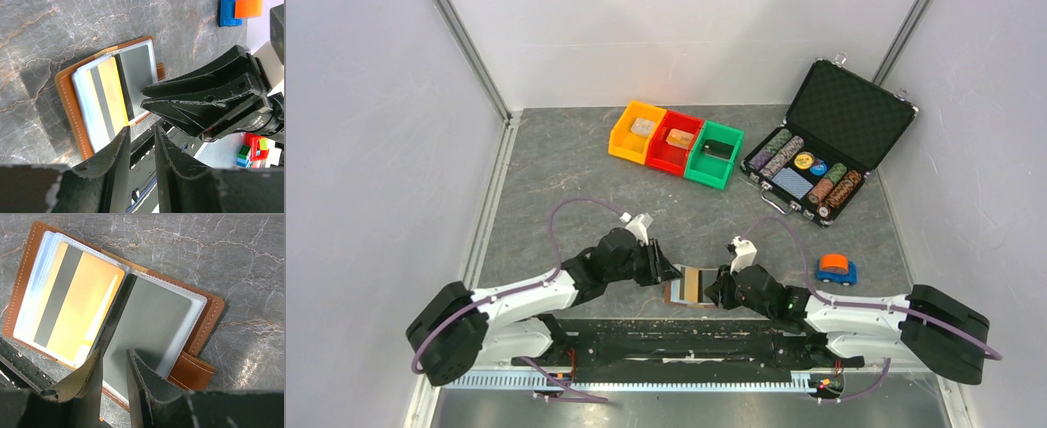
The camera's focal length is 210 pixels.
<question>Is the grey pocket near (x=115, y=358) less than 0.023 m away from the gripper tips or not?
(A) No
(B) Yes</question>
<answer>(B)</answer>
